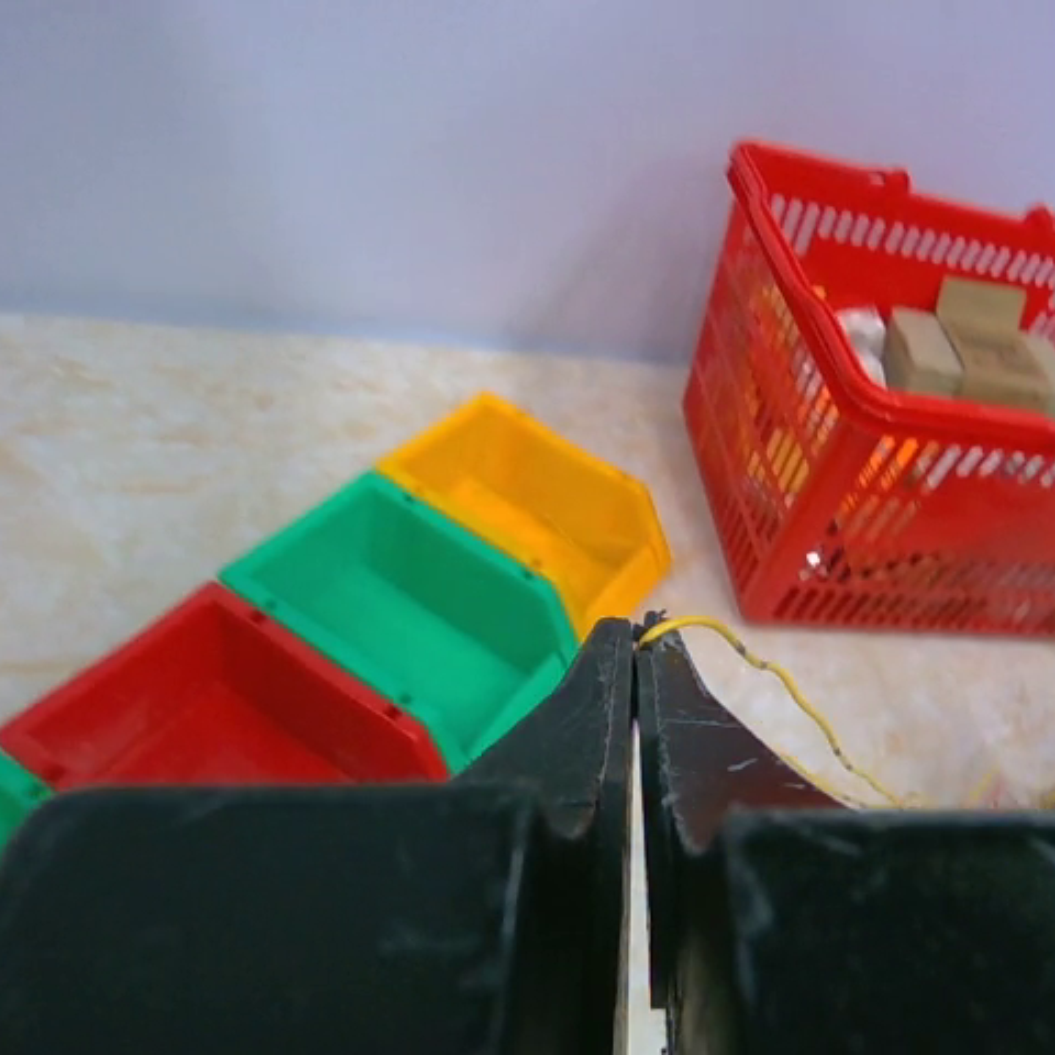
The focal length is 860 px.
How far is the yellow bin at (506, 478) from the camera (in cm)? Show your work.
Physical size ≈ 18.1 cm
Edge pixels: (442, 421), (647, 590)
Size in the image = √((647 − 442)² + (590 − 421)²) = 266 px
Distance from the camera = focal length × physical size ÷ size in the image = 860 × 18.1 ÷ 266 = 58.5 cm
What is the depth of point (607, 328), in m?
0.82
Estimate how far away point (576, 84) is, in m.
0.65
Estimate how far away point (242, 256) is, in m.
0.68
